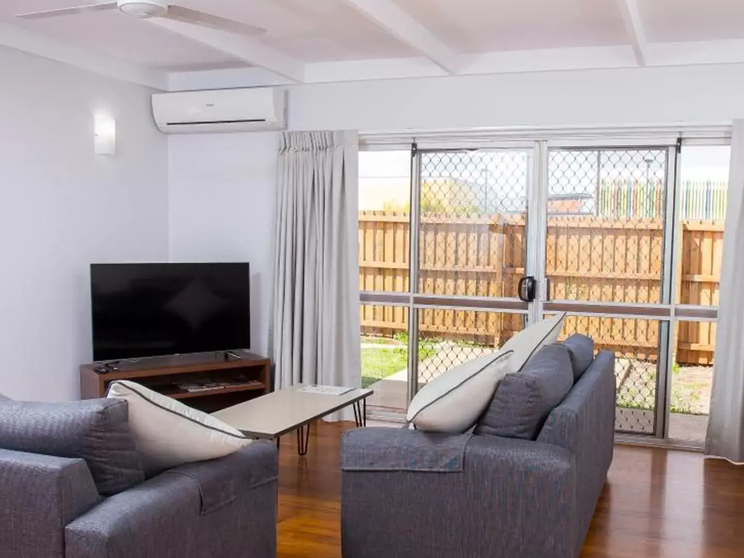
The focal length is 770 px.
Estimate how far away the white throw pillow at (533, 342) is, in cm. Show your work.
Edge pixels: (509, 363), (566, 316)
True size ≈ 35.6 cm
Apparent size = √((566 − 509)² + (363 − 316)²) = 74 px
Depth = focal length × true size / apparent size = 770 × 35.6 / 74 = 370.4 cm
